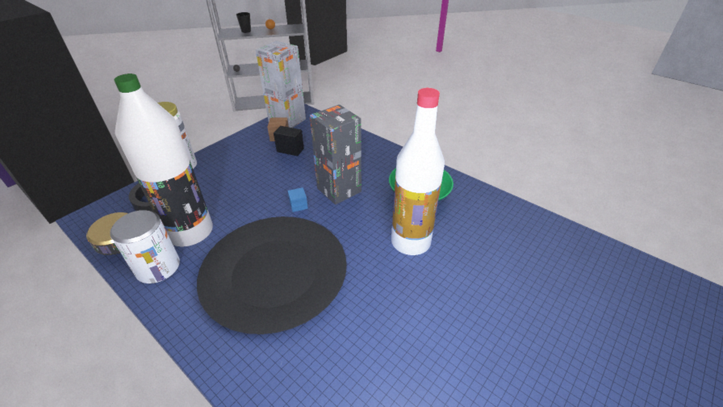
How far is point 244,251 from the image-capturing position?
71.6cm

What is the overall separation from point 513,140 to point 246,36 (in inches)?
66.97

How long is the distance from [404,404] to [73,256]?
1.71 m

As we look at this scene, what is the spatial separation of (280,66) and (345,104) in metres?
1.77

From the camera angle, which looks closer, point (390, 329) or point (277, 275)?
point (390, 329)

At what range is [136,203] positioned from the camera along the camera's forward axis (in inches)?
31.06

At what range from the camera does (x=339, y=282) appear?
65.2 cm

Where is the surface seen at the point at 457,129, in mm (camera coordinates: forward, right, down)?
(2409, 598, -458)

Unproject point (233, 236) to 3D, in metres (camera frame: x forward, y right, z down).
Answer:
(0.733, -0.241, 0.062)

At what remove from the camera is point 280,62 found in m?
0.92

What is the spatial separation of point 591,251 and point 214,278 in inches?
26.85

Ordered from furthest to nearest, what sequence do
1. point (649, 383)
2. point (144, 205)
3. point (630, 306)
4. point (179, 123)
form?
point (179, 123), point (144, 205), point (630, 306), point (649, 383)

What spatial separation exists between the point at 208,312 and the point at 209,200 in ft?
0.98

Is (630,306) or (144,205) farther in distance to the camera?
(144,205)

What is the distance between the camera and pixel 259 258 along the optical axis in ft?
2.32

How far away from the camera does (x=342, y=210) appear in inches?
31.76

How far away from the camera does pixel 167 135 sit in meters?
0.60

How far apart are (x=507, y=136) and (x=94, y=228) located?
7.136ft

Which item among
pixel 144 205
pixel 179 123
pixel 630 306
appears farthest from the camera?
pixel 179 123

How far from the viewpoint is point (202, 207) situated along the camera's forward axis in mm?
719

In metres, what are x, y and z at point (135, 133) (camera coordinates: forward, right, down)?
(0.576, -0.334, -0.103)

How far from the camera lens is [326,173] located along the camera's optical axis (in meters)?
0.79
